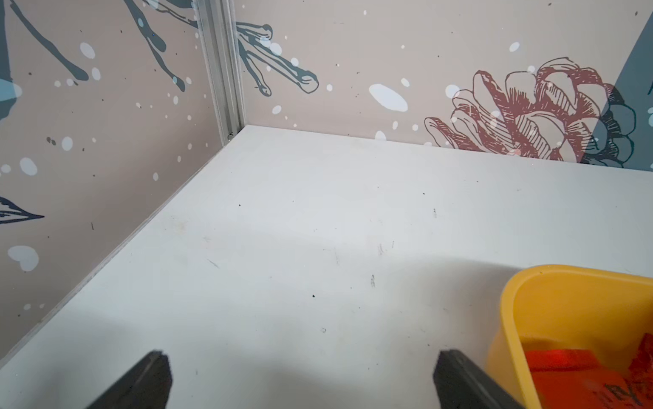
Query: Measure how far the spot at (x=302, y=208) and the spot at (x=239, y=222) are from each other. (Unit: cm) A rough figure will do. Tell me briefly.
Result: The distance separating the spot at (x=302, y=208) and the spot at (x=239, y=222) is roughly 7 centimeters.
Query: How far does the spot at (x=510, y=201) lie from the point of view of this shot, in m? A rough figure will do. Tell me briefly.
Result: Along the camera's viewing axis, the spot at (x=510, y=201) is 0.34 meters out.
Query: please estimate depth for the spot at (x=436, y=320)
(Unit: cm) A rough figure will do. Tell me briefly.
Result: The spot at (x=436, y=320) has a depth from the camera of 22 centimeters.
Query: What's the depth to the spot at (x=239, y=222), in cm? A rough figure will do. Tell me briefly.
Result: In this image, the depth of the spot at (x=239, y=222) is roughly 30 centimeters.
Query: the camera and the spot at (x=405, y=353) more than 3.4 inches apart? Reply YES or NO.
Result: YES.
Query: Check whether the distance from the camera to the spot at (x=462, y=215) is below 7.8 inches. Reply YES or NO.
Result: NO.
